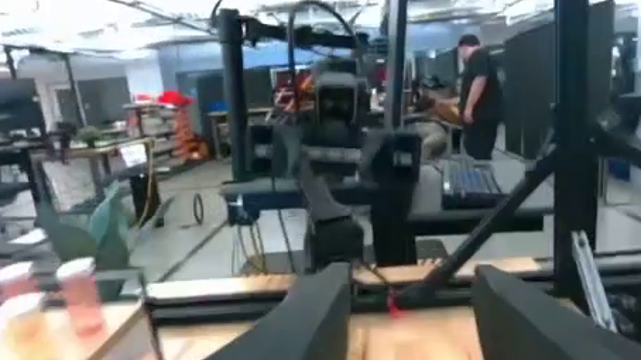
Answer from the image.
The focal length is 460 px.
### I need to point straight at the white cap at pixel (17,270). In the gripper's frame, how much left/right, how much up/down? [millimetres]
left 324; down 137

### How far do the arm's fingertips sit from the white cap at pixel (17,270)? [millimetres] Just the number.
436

